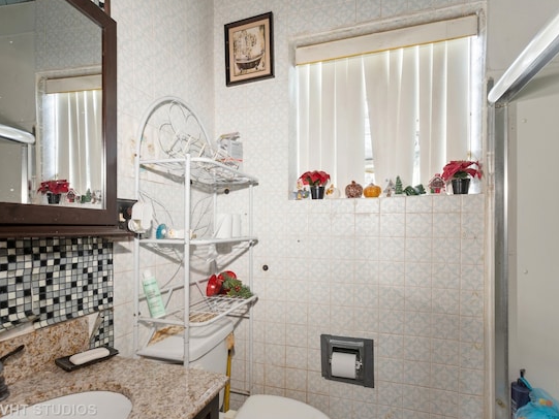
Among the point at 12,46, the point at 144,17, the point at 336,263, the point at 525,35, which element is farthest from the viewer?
the point at 336,263

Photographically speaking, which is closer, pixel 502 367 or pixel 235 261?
pixel 502 367

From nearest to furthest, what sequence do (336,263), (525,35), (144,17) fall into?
(525,35), (144,17), (336,263)

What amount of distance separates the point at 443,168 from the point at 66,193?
1557 millimetres

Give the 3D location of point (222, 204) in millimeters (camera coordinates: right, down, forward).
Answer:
(-347, -27, 1827)

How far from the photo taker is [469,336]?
1378mm

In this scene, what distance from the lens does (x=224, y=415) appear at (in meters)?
1.55

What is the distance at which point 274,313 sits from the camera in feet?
5.56

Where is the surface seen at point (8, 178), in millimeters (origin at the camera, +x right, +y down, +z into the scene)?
(-656, -76, 724)

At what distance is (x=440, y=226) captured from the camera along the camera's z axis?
4.69 feet

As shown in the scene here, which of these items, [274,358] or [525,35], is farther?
[274,358]

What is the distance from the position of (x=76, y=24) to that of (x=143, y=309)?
3.46 ft

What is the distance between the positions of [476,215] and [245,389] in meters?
1.55

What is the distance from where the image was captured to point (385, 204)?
1.51m

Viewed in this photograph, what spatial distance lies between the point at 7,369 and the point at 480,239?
69.6 inches

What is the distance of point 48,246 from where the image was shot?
0.89 meters

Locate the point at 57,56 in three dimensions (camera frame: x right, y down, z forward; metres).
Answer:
(-0.66, -0.45, 0.89)

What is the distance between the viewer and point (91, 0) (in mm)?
1014

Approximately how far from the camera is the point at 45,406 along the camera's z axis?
0.73 meters

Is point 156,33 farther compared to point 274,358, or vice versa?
point 274,358

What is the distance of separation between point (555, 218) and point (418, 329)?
0.75m

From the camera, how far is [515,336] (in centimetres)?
122

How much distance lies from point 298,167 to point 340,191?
29cm
